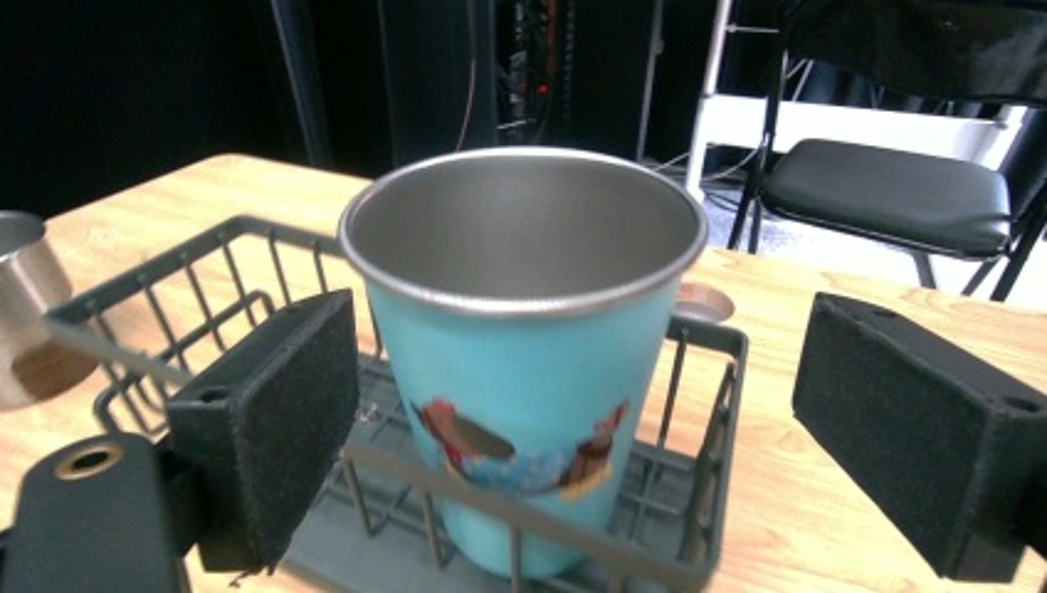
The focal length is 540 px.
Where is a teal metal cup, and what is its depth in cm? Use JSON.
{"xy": [522, 248], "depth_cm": 17.2}
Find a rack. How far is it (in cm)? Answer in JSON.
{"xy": [379, 547], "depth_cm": 20.4}
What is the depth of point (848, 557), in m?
0.219
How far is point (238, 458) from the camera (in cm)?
6.1
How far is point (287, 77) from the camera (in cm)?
133.2
